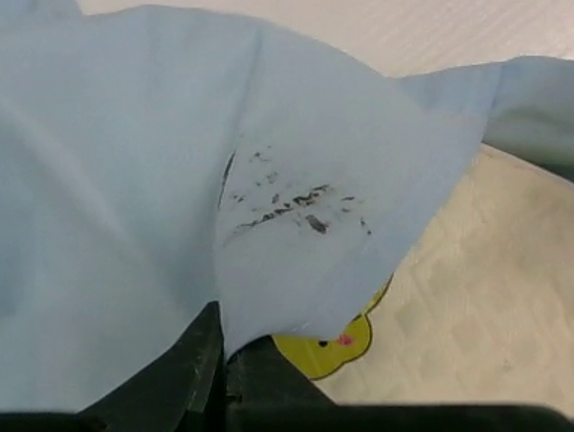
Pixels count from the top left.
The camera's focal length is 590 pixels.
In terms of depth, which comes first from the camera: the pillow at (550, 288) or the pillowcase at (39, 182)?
the pillow
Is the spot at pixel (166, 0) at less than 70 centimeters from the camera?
yes
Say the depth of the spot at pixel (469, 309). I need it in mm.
198 millimeters
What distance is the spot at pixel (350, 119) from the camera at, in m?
0.213 meters
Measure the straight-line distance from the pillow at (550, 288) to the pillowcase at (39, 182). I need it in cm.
19.7 centimeters
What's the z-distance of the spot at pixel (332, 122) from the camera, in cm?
21.2 centimeters
